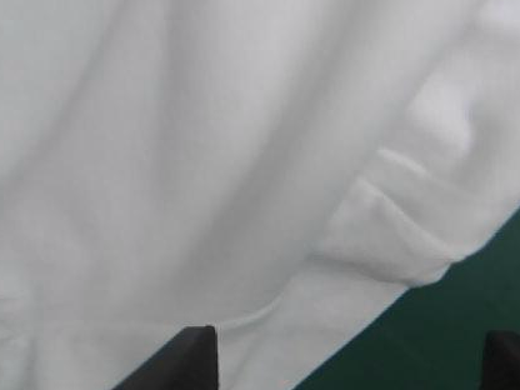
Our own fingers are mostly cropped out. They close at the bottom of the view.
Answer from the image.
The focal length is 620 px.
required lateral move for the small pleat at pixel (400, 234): right
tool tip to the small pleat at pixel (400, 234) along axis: 0.044 m
